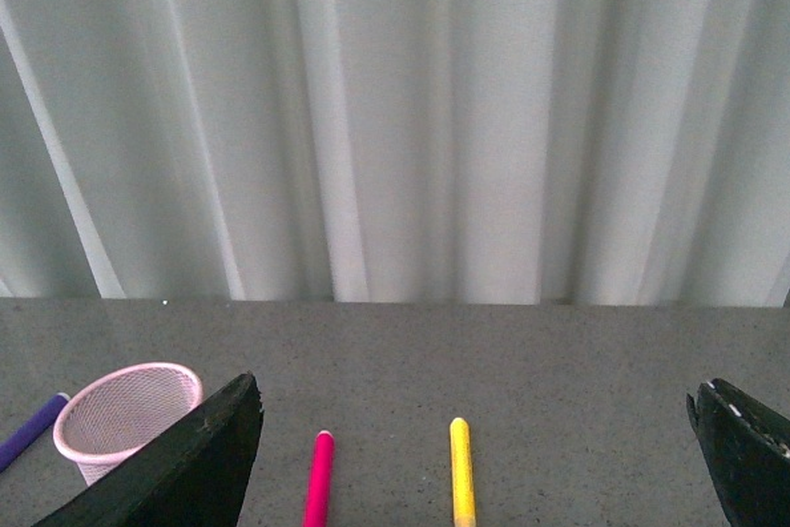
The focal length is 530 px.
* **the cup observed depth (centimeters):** 36
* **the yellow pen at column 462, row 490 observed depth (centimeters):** 40
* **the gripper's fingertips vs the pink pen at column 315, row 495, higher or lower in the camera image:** higher
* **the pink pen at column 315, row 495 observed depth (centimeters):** 40
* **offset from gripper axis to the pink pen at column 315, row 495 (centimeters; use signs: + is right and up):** [-9, -28]
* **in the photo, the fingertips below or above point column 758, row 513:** above
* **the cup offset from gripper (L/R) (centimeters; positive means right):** -22
